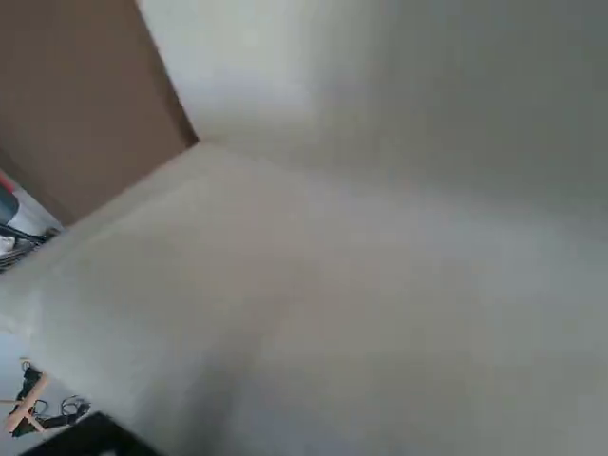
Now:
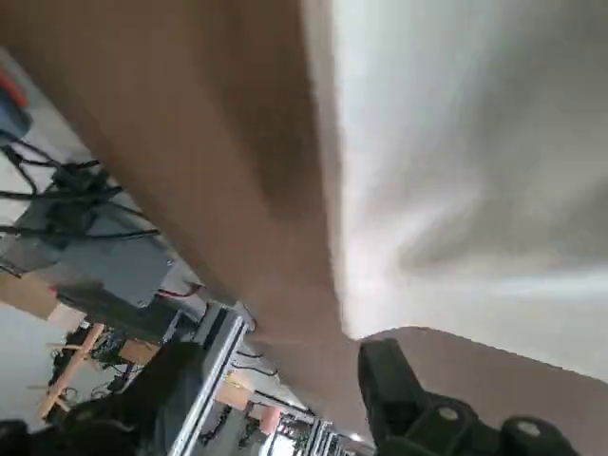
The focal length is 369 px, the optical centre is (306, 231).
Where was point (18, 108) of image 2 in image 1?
[9, 196]
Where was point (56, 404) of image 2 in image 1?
[25, 419]
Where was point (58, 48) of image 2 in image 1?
[48, 181]
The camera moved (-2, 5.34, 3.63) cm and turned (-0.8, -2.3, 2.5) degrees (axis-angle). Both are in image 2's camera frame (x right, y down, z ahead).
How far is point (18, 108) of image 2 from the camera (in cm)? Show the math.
In image 1: (9, 196)
Lens distortion: small
Corrected for the turn = (9, 196) rotated by (0.8, 2.3, -2.5) degrees = (31, 204)
Disparity in y = 204 - 108 = 96 px
Pixels from centre = 204 - 231 = -27 px
Depth = (focal length * move down - pixels from centre * move ahead) / disparity = (369 * 5.34 - (-27) * 3.63) / 96 = (1970.46 - (-98.01)) / 96 = 2068.47 / 96 = 21.5 cm
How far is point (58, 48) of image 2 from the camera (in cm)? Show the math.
In image 1: (48, 181)
Lens distortion: small
Corrected for the turn = (48, 181) rotated by (0.8, 2.3, -2.5) degrees = (67, 188)
Disparity in y = 188 - 48 = 140 px
Pixels from centre = 188 - 231 = -43 px
Depth = (focal length * move down - pixels from centre * move ahead) / disparity = (369 * 5.34 - (-43) * 3.63) / 140 = (1970.46 - (-156.09)) / 140 = 2126.55 / 140 = 15.2 cm
